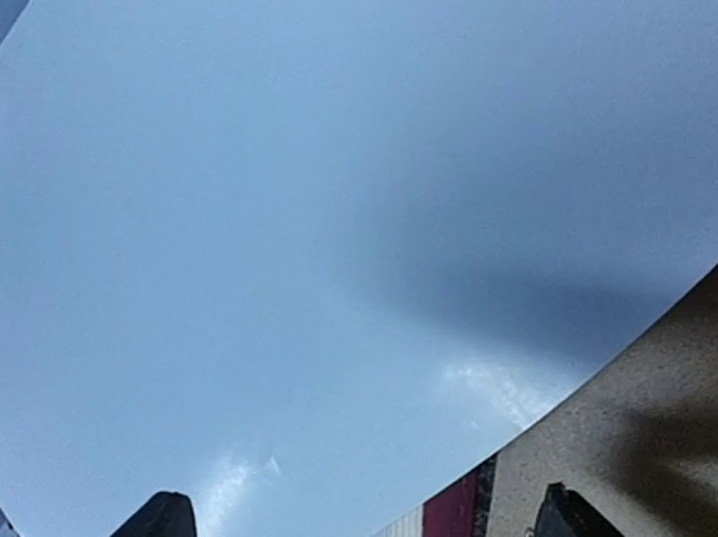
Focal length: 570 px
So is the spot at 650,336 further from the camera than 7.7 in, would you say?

no

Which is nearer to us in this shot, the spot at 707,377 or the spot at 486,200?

spot at 707,377

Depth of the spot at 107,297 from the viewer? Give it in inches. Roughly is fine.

8

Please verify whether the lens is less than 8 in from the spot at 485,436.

yes

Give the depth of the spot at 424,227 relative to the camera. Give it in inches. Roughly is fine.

5

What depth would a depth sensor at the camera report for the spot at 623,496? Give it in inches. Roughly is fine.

4

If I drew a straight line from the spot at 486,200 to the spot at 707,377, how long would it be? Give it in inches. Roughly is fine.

2

